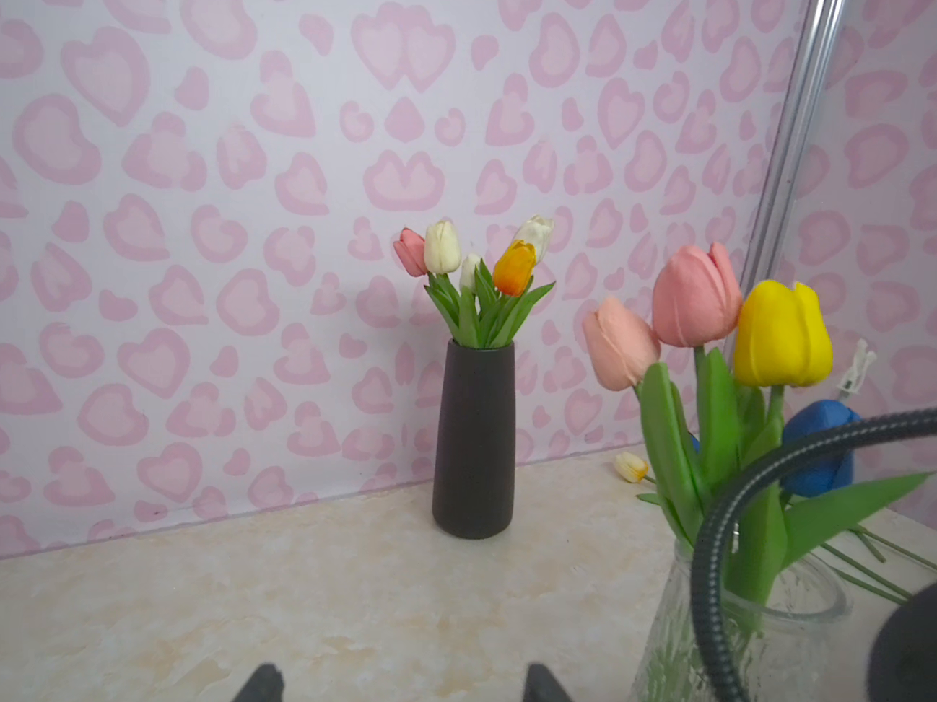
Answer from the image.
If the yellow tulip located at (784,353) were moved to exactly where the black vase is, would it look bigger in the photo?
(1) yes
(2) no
2
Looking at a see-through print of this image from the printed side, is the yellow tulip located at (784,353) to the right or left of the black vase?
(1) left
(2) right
2
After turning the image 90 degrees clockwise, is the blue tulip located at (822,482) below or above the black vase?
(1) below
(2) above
1
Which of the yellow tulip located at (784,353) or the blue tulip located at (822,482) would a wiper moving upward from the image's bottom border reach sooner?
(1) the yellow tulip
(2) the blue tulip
2
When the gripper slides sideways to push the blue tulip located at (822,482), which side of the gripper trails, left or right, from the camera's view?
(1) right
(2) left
2
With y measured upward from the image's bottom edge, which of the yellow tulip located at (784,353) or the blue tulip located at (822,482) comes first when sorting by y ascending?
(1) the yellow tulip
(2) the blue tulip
2
